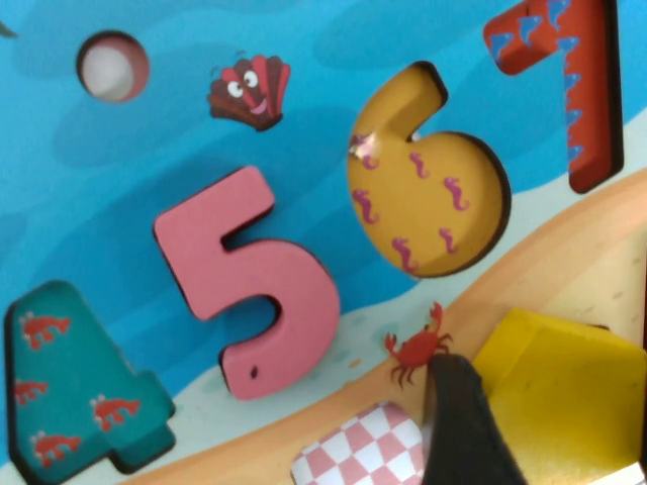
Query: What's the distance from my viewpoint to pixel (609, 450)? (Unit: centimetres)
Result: 11.7
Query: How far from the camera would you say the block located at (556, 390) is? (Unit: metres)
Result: 0.112
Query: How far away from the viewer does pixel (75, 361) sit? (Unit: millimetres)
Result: 113
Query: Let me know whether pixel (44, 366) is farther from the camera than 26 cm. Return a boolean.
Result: False
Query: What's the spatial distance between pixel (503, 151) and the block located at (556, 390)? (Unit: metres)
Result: 0.046
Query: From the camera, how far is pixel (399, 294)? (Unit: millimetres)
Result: 118
